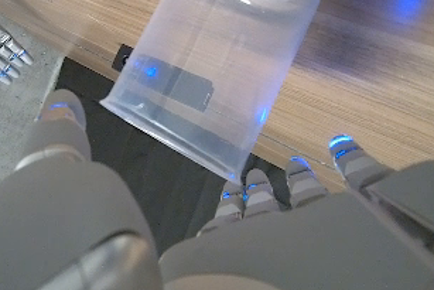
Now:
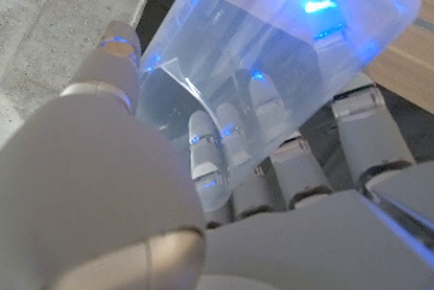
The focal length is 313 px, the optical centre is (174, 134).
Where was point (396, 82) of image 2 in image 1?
[265, 156]
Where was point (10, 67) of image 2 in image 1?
out of view
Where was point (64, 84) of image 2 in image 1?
out of view
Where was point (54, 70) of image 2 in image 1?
out of view
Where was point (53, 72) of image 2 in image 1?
out of view
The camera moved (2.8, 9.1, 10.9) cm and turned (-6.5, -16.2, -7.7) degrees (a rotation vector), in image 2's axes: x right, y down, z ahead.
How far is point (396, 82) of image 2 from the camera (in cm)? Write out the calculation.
Same point in image 1: (265, 156)
Lens distortion: small, but non-square pixels can throw off triangulation
Depth by eye: about 52.3 cm
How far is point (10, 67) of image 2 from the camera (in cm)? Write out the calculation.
Same point in image 1: out of view, so can't triangulate
Depth by eye: about 92.0 cm
